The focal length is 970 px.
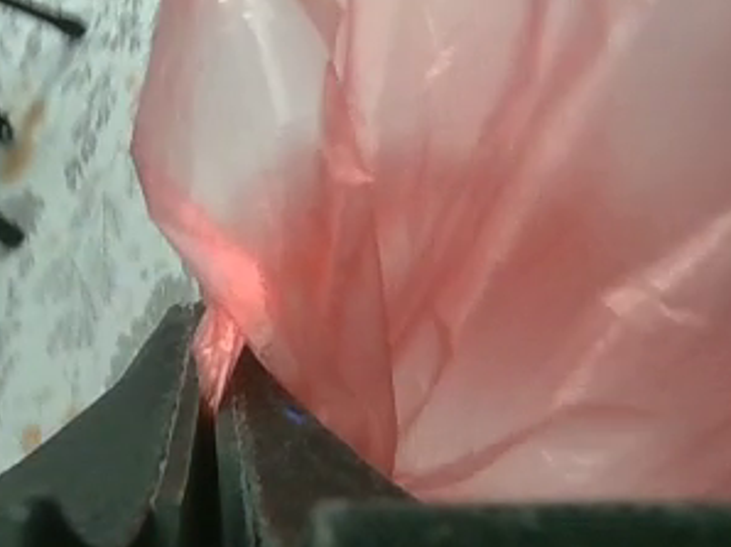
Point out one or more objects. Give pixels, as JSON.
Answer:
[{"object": "bag", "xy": [607, 62]}]

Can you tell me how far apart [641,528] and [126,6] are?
2.473ft

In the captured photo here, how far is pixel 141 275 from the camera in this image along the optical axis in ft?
1.984

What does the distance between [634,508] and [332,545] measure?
0.011 meters

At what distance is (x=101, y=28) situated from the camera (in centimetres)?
73.6

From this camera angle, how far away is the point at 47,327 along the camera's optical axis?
62.7 centimetres

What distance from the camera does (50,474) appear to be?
8.2 cm

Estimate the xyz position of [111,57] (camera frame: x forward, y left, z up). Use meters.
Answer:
(0.711, 0.194, 0.165)

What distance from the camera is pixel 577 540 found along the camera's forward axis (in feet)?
0.115

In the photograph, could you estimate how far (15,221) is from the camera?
688mm

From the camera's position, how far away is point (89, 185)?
2.185ft

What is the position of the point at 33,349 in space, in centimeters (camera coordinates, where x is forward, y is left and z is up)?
(62.5, 22.2, -5.2)

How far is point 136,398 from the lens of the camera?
0.337 ft
